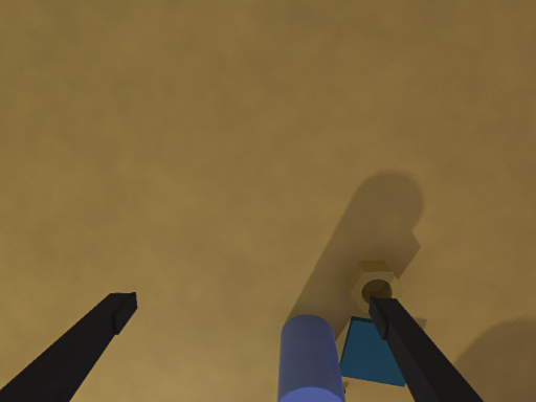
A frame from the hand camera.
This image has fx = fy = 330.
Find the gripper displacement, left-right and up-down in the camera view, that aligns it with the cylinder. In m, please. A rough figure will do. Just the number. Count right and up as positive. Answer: (+0.03, -0.09)
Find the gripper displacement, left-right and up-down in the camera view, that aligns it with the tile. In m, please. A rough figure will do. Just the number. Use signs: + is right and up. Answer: (+0.08, -0.12)
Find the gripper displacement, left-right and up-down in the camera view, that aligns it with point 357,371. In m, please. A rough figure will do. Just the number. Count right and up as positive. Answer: (+0.07, -0.13)
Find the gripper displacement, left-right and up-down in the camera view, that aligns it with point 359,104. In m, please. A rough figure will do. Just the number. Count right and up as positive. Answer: (+0.06, +0.07)
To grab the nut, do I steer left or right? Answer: right
